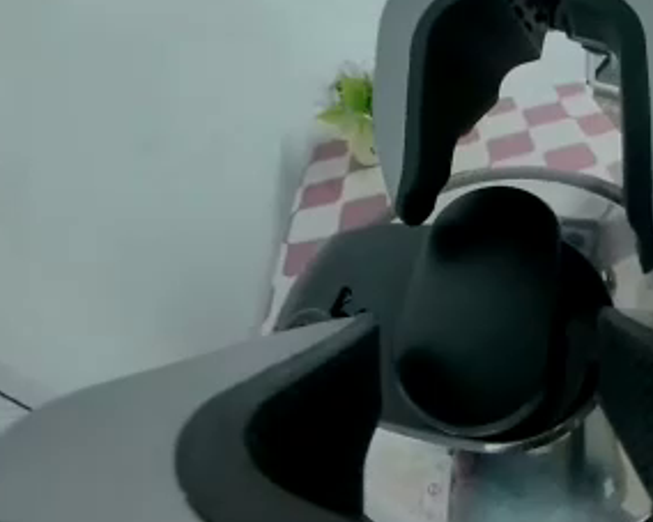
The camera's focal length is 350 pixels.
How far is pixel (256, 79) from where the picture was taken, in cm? Estimated at 63.4 centimeters.
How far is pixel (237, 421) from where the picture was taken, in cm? Estimated at 5.9 centimeters.
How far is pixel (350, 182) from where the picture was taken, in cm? Estimated at 63.4 centimeters.
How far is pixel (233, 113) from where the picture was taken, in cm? Estimated at 65.3 centimeters.
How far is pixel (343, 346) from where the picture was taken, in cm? Estimated at 8.9 centimeters.
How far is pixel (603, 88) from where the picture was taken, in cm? Estimated at 124.2 centimeters.
